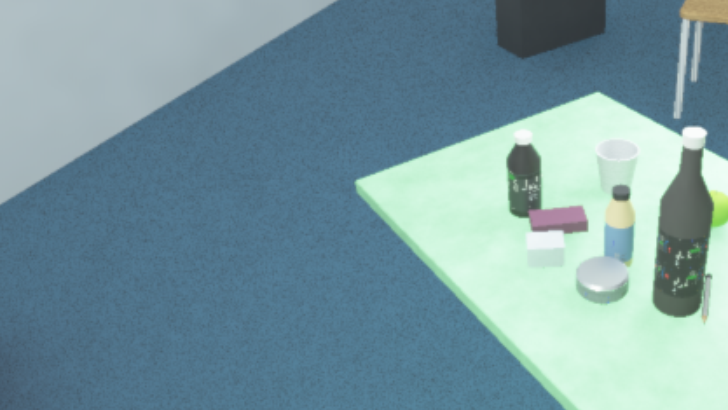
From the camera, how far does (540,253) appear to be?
119.7 cm

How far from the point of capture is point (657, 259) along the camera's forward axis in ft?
3.427

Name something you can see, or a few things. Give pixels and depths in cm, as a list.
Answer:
- cup [617, 168]: 130.1 cm

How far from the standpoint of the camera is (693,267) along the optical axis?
1008mm

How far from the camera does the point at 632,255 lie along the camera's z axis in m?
1.173

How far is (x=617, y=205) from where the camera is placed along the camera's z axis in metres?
1.118

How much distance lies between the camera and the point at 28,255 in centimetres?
278.6

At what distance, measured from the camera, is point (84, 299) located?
8.307ft
